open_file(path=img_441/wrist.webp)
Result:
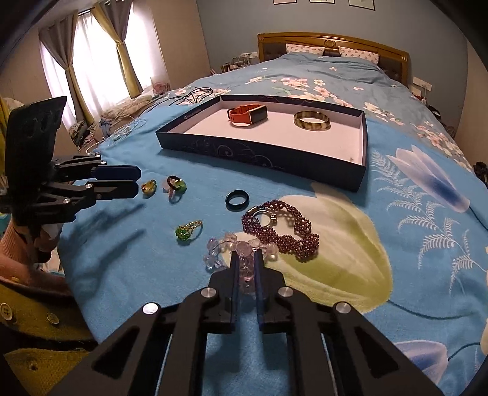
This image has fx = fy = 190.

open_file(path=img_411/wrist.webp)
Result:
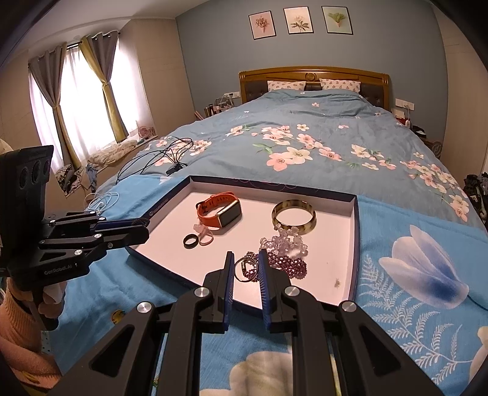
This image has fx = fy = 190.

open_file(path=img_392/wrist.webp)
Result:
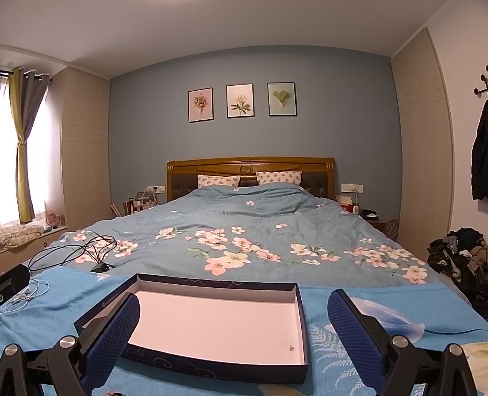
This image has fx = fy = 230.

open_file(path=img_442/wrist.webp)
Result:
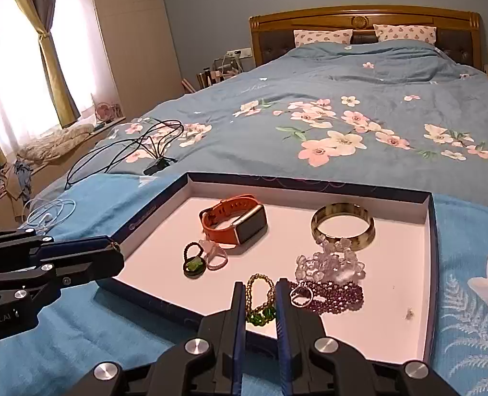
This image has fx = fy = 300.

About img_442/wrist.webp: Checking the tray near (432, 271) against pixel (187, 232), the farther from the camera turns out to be pixel (187, 232).
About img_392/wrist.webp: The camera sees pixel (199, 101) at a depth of 246.0 centimeters.
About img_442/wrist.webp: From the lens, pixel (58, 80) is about 202.9 centimeters away.
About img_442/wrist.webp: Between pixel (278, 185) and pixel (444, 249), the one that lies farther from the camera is pixel (278, 185).
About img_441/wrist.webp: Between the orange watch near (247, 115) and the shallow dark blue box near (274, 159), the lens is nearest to the shallow dark blue box.
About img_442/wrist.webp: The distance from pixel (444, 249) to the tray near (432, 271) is 5.3 centimeters.
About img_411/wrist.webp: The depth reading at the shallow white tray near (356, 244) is 17.7 centimeters.
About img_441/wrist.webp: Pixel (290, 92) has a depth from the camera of 53.6 centimeters.
